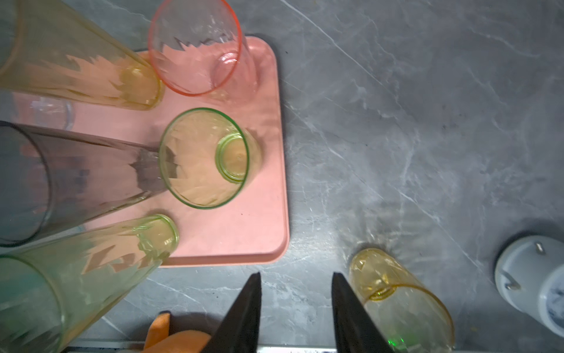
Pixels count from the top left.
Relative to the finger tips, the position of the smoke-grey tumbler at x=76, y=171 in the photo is higher.
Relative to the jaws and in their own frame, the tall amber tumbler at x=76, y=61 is 18.0 centimetres to the left, 9.1 centimetres up and 12.1 centimetres forward.
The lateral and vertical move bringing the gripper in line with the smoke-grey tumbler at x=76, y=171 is 16.3 centimetres to the left and 2.2 centimetres up.
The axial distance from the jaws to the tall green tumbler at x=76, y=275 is 4.2 centimetres.
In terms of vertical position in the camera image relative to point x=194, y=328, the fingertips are further up.
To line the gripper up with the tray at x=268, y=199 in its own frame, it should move 3.2 centimetres to the left and 6.1 centimetres down.
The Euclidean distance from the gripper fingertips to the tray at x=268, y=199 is 17.4 centimetres.
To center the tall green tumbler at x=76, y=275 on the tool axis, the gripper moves 17.1 centimetres to the left and 5.0 centimetres down.
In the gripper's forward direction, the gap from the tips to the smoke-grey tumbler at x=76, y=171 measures 7.0 centimetres.
